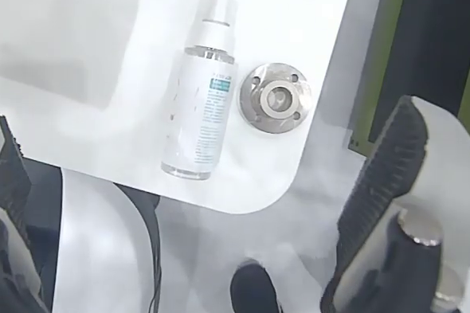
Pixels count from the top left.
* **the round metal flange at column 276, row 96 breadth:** 5.8 cm.
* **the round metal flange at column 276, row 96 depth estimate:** 30.8 cm.
